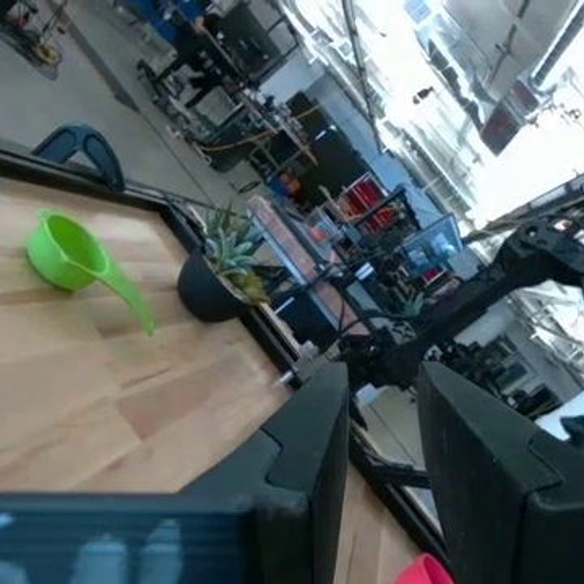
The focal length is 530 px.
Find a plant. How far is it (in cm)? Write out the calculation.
Position in the image: (234, 240)
Endpoints: (207, 256), (257, 251)
Span in pixels = √((257 - 207)² + (256 - 251)²) = 50 px
Actual span ≈ 6.3 cm
Depth = focal length × actual span / span in pixels = 530 × 6.3 / 50 = 66.8 cm
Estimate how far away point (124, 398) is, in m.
0.41
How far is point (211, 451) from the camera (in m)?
0.47
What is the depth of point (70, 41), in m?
4.33
